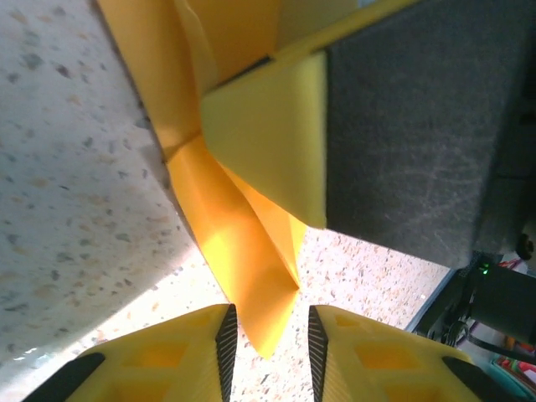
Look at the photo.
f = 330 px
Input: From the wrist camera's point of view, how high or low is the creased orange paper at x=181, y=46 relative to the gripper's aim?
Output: 0.070 metres up
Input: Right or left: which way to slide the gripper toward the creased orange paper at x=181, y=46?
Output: left
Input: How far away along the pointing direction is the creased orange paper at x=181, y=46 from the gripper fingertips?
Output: 0.029 metres
